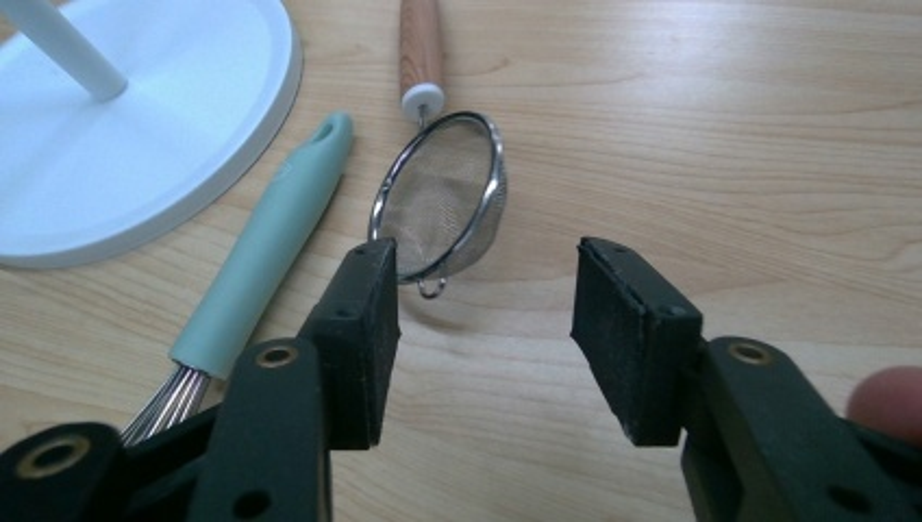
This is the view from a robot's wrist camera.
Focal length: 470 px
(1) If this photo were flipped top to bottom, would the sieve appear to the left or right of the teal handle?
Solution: Right
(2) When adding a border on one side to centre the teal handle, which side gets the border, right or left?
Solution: Left
